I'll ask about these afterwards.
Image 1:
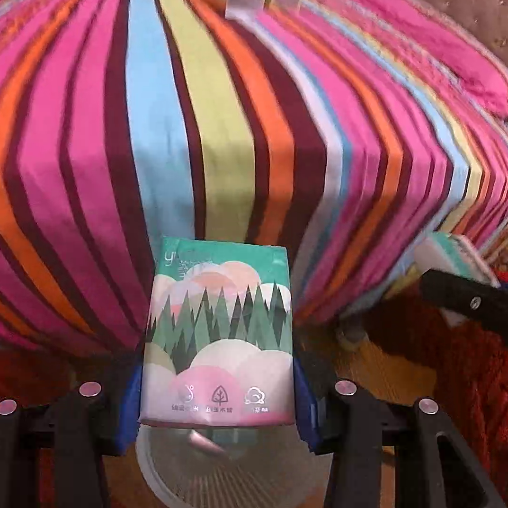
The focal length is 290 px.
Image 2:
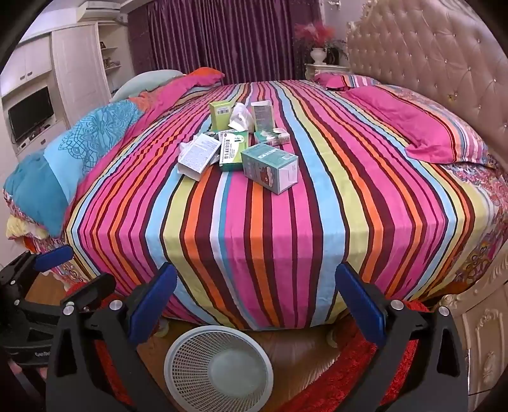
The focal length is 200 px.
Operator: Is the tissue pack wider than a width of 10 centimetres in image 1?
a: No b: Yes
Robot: a
